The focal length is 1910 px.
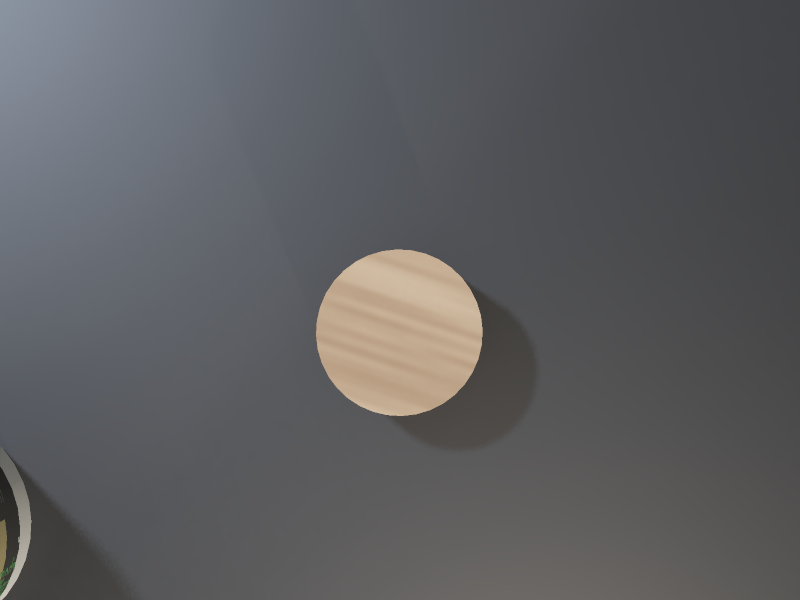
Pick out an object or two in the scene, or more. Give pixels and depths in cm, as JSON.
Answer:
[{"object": "cylinder", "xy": [399, 332], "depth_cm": 45.5}]

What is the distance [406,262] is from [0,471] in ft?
0.38

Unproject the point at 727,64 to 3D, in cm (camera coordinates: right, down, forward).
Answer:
(8.5, -6.1, 49.5)

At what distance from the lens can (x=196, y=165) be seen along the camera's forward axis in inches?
19.49

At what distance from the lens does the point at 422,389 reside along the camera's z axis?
0.46m

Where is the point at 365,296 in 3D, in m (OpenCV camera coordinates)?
(-0.008, -0.001, 0.455)

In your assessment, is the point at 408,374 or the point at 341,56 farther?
the point at 341,56

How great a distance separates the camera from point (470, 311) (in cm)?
45.5

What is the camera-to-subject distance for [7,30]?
49.5cm

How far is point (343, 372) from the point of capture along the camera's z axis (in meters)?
0.46

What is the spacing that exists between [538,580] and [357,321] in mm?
91

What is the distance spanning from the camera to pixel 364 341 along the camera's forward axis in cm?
45.5

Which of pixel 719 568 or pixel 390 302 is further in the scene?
pixel 719 568

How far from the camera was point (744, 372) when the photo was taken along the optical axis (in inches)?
19.51

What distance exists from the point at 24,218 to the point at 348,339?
9.9cm

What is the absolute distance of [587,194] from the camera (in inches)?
19.49

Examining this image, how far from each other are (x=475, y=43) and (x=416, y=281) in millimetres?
75
